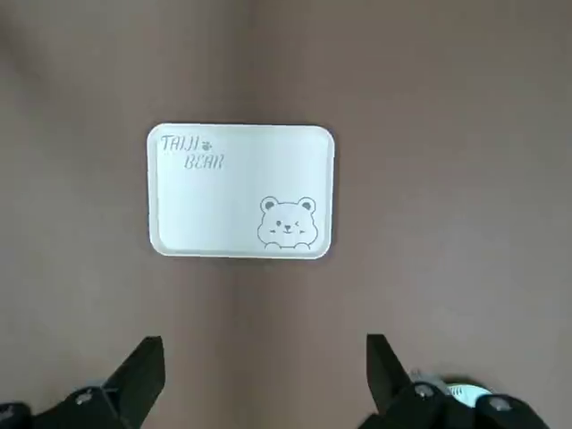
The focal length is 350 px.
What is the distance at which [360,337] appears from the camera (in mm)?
614

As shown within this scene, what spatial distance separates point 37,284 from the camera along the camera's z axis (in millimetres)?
616

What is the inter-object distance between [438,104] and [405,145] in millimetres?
84

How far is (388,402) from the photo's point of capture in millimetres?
108

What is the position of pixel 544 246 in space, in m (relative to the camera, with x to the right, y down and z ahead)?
(0.440, 0.052, 0.586)

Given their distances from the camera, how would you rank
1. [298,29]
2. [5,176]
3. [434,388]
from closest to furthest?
1. [434,388]
2. [298,29]
3. [5,176]

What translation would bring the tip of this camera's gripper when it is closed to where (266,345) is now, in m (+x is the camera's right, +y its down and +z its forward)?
(-0.028, 0.177, 0.464)

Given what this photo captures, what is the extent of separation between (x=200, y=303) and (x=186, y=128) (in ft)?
0.996

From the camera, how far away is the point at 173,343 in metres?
0.623

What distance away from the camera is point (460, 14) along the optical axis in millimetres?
546

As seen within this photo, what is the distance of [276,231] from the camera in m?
0.593

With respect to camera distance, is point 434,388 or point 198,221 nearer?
point 434,388

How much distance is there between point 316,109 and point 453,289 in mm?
388

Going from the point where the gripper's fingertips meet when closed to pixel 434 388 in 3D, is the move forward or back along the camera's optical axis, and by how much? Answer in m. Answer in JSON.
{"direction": "back", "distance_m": 0.060}

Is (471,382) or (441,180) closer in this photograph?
(441,180)

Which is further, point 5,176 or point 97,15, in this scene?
point 5,176

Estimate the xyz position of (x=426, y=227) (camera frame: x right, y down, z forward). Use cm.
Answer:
(23.8, 1.9, 58.8)

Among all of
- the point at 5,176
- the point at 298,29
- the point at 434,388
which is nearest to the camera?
the point at 434,388

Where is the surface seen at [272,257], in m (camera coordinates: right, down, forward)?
(-0.026, 0.072, 0.599)

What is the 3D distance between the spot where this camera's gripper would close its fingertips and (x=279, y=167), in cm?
44.5

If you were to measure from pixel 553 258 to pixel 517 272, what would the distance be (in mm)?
63

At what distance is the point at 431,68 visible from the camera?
1.826 ft

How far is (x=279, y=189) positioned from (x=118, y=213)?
282mm

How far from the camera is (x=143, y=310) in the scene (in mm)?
617

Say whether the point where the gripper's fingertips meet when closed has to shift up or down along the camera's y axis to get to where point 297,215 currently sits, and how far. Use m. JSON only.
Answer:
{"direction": "up", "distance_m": 0.055}

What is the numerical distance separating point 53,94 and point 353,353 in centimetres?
68.3

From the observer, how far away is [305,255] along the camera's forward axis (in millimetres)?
597
